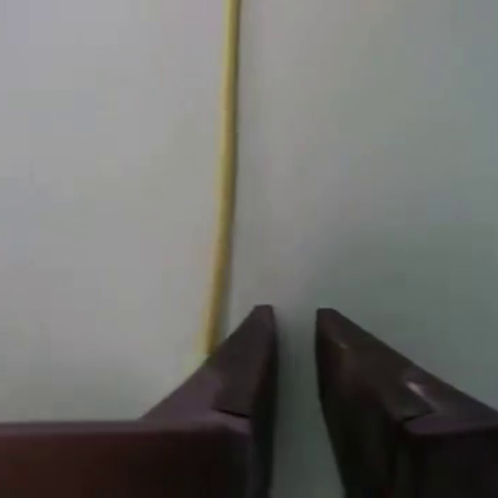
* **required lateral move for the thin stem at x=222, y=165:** Left.
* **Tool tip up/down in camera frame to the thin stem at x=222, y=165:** Up.
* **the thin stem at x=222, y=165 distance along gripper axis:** 0.8in.
